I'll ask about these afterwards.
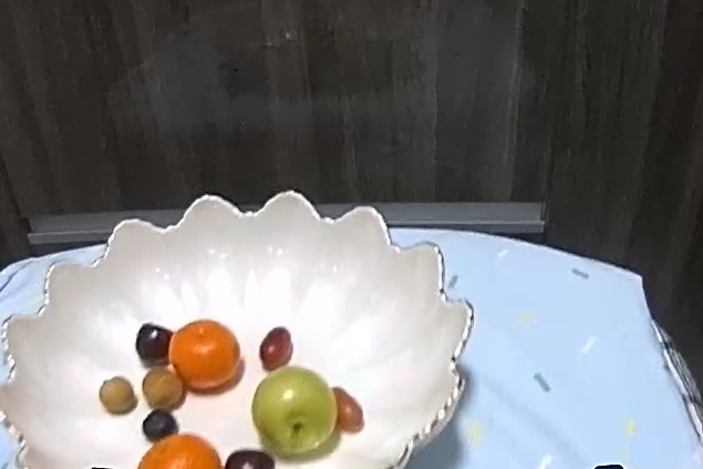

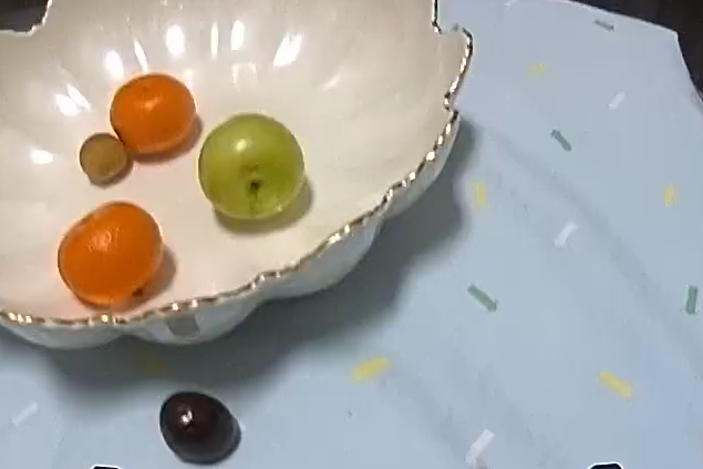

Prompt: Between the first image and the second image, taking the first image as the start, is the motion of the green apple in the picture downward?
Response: no

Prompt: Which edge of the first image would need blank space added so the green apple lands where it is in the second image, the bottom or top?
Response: bottom

